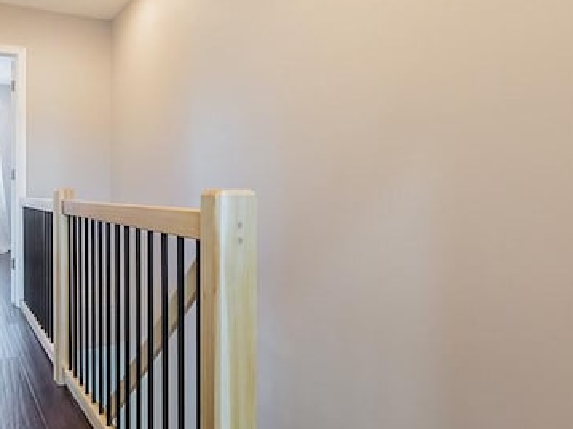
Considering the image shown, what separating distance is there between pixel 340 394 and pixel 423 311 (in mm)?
530

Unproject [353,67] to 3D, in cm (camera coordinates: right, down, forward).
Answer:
(23, -54, 186)

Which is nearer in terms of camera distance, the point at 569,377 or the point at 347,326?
the point at 569,377

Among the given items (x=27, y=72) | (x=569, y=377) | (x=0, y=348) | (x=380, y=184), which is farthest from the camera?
(x=27, y=72)

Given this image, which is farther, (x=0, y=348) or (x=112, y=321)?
(x=0, y=348)

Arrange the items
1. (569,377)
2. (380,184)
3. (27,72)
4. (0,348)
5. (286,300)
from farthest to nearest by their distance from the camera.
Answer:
1. (27,72)
2. (0,348)
3. (286,300)
4. (380,184)
5. (569,377)

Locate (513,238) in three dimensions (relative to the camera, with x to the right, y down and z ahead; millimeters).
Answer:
(585, 62, 1426)

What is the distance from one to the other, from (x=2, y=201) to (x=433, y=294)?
23.8 feet

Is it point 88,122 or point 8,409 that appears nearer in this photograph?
point 8,409

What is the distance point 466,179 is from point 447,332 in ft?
1.50

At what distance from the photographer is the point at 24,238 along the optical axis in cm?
339

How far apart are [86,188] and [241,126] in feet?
7.02

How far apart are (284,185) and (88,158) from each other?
2512 mm

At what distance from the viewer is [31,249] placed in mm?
3131

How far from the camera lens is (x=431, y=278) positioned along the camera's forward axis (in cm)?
161

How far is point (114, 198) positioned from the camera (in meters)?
4.03

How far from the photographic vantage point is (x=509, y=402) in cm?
143

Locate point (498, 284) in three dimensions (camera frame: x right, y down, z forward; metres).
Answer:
(0.56, 0.19, 1.45)

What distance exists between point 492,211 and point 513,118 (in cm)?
25

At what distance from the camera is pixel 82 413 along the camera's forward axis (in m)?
1.93

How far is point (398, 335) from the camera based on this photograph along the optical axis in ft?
5.59

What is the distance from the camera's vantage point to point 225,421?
3.39 feet

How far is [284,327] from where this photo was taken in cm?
218
